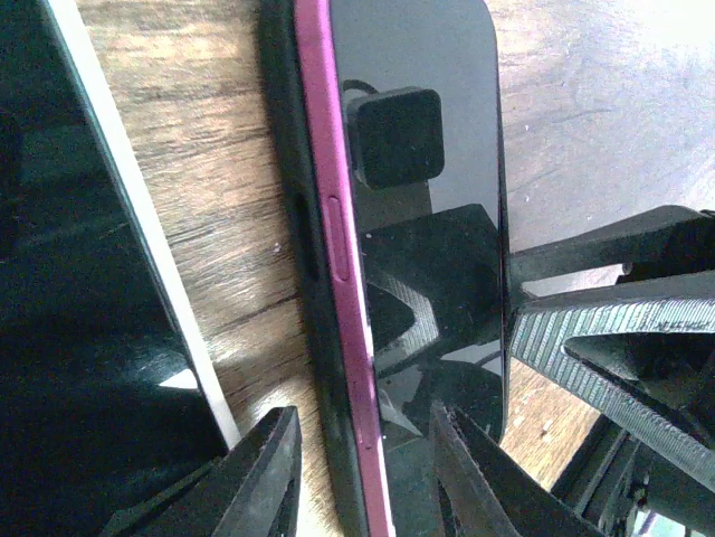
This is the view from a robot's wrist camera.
How much lateral travel brings the tool tip in line with the black phone case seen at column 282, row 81? (in cm) Reply in plain English.
The side offset from the fingertips to the black phone case works out to 1.6 cm to the left.
I'd like to know the vertical offset, gripper frame, from my fingers' line to the black phone case. (in cm) Reply in plain English.
For the arm to point straight at the black phone case, its up/down shift in the gripper's own frame is 6.9 cm up.
Determine the axial distance between the fingertips and the black phone case. (in cm) Reply in plain English.
Counting only the direction the gripper points, the black phone case is ahead of the jaw tips by 2.3 cm.
